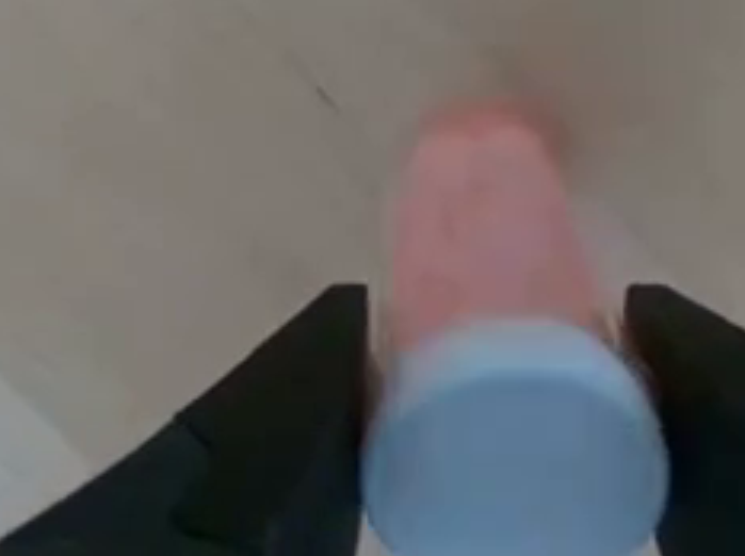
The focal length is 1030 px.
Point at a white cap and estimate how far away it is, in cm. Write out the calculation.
Location: (516, 452)
Edges: (366, 458), (666, 458)
Size in the image = 666 − 366 = 300 px
True size ≈ 2.4 cm
Depth = focal length × true size / size in the image = 1030 × 2.4 / 300 = 8.2 cm
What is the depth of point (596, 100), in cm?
13.9
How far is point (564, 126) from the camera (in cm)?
14.0
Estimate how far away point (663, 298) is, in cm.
10.0
